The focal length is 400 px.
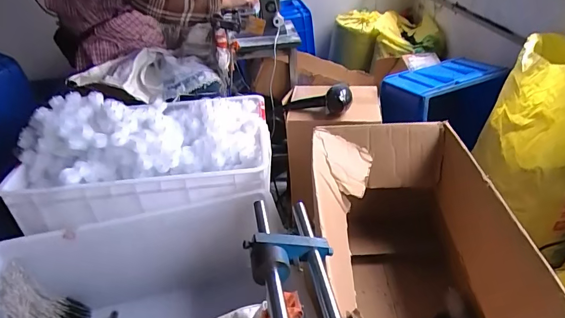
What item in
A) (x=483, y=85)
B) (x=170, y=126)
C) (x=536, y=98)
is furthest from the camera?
(x=483, y=85)

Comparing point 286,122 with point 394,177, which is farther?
point 286,122

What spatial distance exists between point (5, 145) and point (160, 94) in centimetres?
78.4

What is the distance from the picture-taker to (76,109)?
1022 millimetres

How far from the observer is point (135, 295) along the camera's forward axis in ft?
3.202

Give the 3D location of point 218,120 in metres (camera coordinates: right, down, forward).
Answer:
(-0.171, -0.103, 1.066)

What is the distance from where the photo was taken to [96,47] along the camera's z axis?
1361 mm

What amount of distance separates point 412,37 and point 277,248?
1.995 m

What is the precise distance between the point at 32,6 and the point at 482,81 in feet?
4.994

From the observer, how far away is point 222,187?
91.7 centimetres

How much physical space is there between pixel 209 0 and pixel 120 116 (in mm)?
505

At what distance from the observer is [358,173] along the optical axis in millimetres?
877

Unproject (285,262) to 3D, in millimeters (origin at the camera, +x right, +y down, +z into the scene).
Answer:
(4, 103, 398)

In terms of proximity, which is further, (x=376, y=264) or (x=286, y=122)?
(x=286, y=122)

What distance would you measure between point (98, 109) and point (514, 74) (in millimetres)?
1056

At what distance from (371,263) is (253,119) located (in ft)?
1.578

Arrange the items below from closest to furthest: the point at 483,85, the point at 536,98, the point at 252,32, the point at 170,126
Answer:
the point at 536,98 → the point at 170,126 → the point at 483,85 → the point at 252,32

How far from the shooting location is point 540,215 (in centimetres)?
98.4

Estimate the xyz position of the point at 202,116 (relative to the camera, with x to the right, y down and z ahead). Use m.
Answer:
(-0.218, -0.118, 1.093)

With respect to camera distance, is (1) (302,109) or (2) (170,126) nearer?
(2) (170,126)

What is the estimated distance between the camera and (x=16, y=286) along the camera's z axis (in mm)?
845

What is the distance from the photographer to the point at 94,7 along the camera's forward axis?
1.266m

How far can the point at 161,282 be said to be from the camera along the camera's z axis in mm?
983
